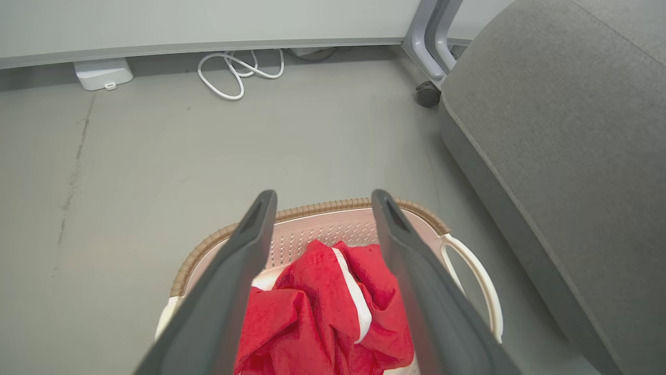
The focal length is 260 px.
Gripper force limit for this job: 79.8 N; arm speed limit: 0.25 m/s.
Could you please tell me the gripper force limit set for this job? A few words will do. 79.8 N
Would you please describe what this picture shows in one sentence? Two gripper fingers reach over a pink and white basket holding red fabric with a white stripe, on a grey floor beside a grey upholstered piece of furniture, with a white cable lying further back.
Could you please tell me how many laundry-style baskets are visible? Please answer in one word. One
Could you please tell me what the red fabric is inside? A pink and white basket
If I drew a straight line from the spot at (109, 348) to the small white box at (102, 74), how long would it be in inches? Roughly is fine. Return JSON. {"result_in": 19}
